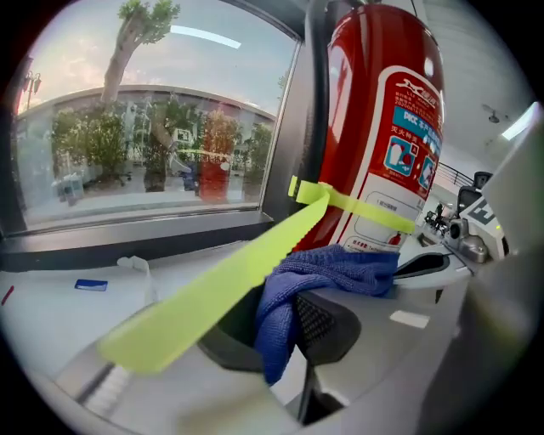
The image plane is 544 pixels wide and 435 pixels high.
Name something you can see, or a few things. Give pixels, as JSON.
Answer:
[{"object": "extinguisher", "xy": [383, 127]}, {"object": "yellow-green strap", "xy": [254, 263]}]

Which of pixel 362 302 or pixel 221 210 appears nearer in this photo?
pixel 362 302

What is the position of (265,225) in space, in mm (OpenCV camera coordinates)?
(-14, 28, 344)

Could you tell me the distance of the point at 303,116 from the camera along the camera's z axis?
0.24 m

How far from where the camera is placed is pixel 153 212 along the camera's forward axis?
23.8 centimetres

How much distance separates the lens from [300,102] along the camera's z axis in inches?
9.13

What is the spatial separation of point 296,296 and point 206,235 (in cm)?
23.0

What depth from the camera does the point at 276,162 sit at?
0.33m

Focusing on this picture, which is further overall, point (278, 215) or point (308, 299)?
point (278, 215)

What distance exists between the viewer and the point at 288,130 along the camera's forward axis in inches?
10.86

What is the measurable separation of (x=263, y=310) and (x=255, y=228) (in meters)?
0.26

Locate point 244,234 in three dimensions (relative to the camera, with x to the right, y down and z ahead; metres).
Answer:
(-0.066, 0.049, 0.314)

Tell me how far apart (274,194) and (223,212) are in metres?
0.15

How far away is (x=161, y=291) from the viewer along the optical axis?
0.499ft

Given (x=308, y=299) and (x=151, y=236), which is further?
(x=151, y=236)

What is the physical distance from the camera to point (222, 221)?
29.4 cm

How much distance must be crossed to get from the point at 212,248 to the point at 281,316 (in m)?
0.24

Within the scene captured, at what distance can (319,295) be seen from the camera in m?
0.07
